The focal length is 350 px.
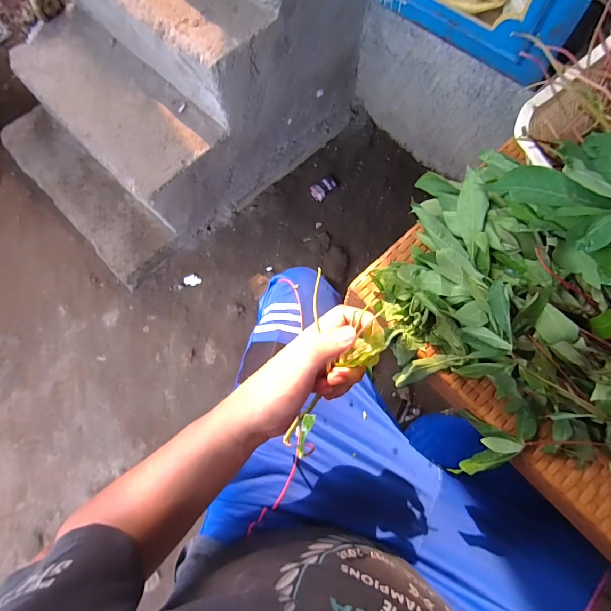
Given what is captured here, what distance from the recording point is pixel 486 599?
16.65 inches

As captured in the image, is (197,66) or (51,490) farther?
(51,490)

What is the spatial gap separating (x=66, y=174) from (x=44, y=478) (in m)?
1.009

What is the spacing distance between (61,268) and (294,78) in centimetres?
100.6

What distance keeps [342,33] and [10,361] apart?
147.3 centimetres

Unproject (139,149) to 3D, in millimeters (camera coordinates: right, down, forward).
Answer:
(-485, -457, 990)

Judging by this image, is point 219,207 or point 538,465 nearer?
point 538,465

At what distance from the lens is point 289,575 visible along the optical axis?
12.73 inches

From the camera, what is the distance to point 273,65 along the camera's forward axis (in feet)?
3.071

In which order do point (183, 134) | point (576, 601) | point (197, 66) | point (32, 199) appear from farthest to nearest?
point (32, 199) → point (183, 134) → point (197, 66) → point (576, 601)

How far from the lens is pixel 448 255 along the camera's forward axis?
40.8 cm

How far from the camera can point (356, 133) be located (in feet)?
4.289

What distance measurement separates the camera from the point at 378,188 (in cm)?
129.1

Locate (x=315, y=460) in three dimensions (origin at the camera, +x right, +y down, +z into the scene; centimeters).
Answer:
(1.2, 19.9, 46.0)

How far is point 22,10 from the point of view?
1.659 metres

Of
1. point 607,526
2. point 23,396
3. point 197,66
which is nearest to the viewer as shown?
point 607,526

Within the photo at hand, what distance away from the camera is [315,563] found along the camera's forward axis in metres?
0.339

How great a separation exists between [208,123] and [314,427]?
92.0cm

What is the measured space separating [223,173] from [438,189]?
83.9cm

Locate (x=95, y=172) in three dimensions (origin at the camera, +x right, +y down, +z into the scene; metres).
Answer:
(-0.758, -0.483, 1.226)

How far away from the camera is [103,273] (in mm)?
1201

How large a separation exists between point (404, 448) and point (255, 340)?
0.267m

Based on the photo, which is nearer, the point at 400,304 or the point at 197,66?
the point at 400,304
